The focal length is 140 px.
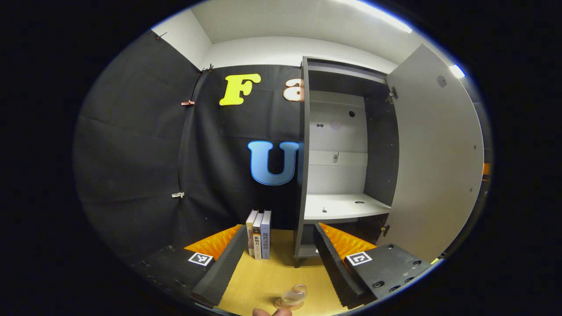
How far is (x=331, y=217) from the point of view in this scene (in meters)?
0.414

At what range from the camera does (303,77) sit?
41.8 centimetres

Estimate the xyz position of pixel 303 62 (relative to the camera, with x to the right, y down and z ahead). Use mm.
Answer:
(72, -417, 403)

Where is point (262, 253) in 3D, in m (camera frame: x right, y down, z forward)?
(-0.102, 0.514, 0.543)

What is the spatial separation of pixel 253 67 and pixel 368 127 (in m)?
0.986

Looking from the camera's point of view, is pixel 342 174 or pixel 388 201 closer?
pixel 388 201

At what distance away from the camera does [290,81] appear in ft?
3.021

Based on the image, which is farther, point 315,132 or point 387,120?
point 315,132

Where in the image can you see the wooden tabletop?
[272,272]

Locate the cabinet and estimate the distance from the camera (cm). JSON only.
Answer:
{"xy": [335, 206], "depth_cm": 51.1}

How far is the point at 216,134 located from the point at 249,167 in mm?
349

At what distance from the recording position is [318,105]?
0.705m

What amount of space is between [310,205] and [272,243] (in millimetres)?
441

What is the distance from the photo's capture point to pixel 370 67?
39.7 centimetres

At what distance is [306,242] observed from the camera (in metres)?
0.547

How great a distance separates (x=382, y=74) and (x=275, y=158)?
83.8cm

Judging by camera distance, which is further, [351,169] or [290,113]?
[290,113]

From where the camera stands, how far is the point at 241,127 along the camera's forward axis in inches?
35.19

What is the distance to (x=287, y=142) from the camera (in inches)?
35.51

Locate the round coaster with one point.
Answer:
(285, 303)
